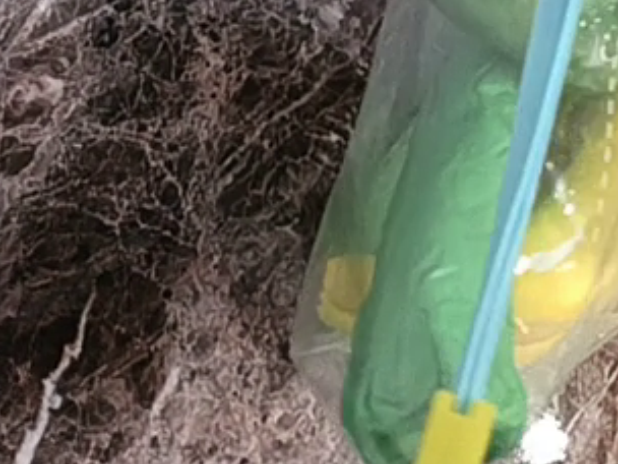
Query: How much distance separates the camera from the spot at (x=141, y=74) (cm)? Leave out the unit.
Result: 23.8
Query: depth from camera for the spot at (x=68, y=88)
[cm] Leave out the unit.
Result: 22.9
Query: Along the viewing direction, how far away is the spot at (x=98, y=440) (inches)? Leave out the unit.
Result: 8.2
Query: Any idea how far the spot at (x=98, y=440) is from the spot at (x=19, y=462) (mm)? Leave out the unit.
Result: 27
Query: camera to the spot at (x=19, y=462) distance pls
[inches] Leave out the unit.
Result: 7.8
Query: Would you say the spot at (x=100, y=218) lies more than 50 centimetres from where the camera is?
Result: no
